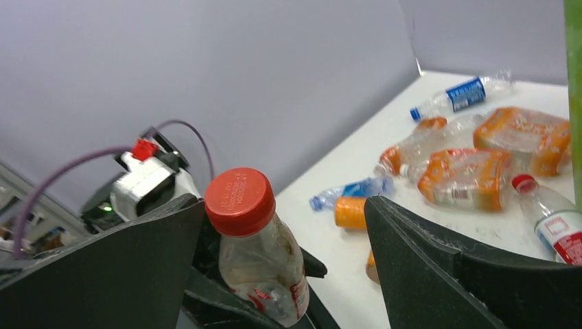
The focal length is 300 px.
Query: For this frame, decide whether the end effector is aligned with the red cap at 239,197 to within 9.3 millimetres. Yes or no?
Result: no
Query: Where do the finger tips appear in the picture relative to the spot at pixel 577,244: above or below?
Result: above
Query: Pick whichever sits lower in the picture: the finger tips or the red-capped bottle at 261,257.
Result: the red-capped bottle at 261,257
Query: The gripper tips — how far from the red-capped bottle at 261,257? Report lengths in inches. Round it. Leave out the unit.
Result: 3
